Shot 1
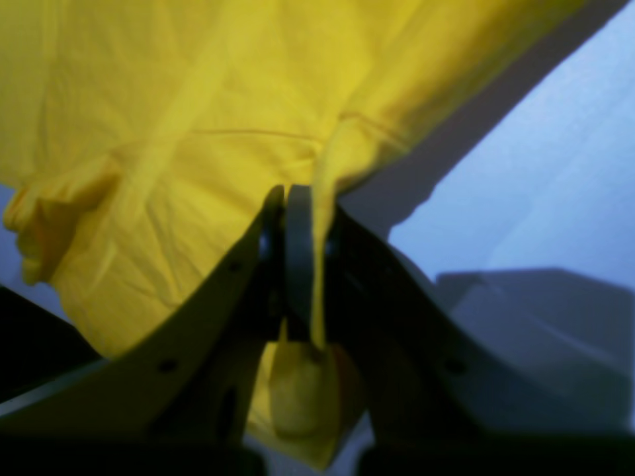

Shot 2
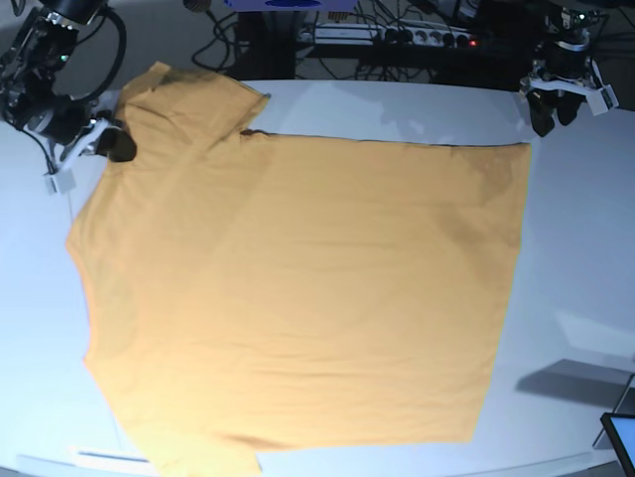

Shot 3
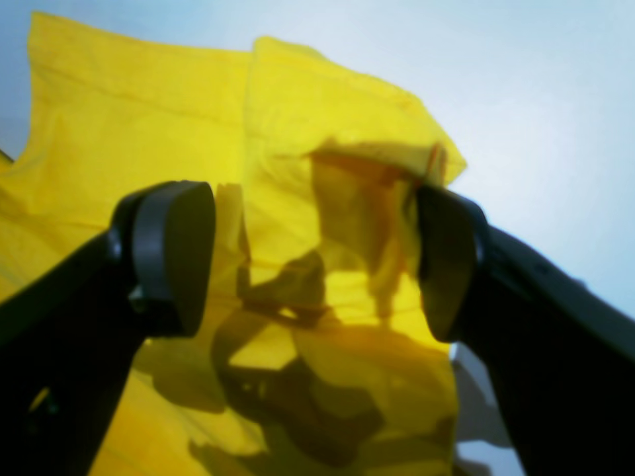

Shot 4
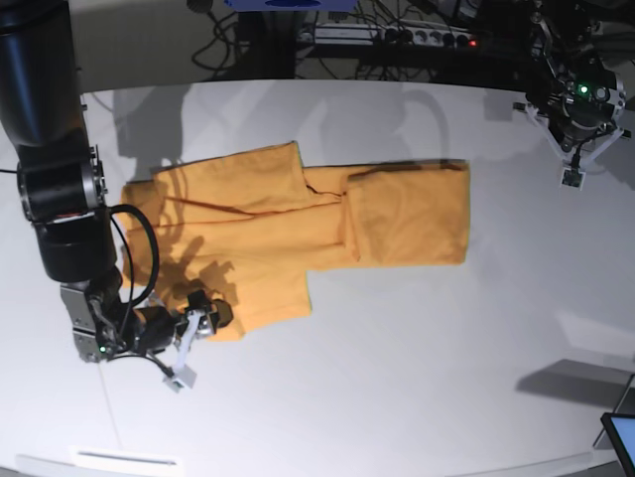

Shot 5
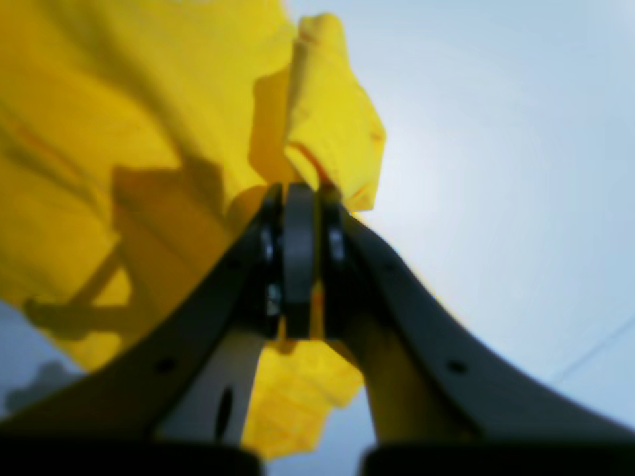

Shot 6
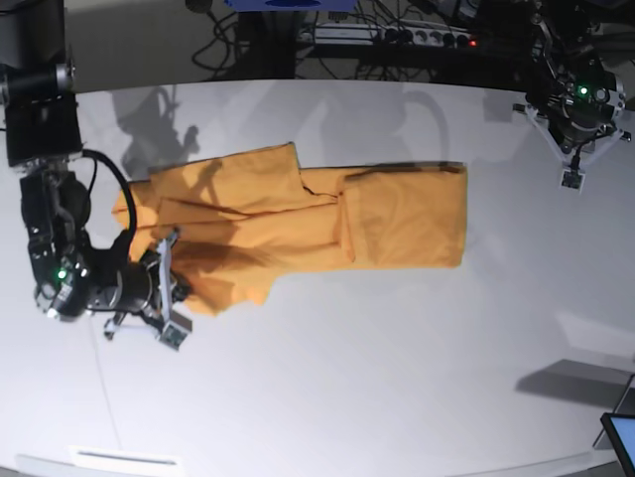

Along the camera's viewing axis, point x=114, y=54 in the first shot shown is 182 millimeters out.
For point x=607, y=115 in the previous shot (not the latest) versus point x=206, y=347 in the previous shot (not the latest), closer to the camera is point x=206, y=347 in the previous shot (not the latest).
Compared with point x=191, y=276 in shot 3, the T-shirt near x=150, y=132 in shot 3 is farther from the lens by 40 millimeters.
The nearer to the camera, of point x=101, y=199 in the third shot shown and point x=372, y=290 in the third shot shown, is point x=372, y=290 in the third shot shown.
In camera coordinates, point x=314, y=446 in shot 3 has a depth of 119 millimeters.
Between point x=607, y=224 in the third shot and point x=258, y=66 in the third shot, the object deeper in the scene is point x=258, y=66 in the third shot.
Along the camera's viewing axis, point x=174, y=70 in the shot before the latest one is 178 millimeters out.
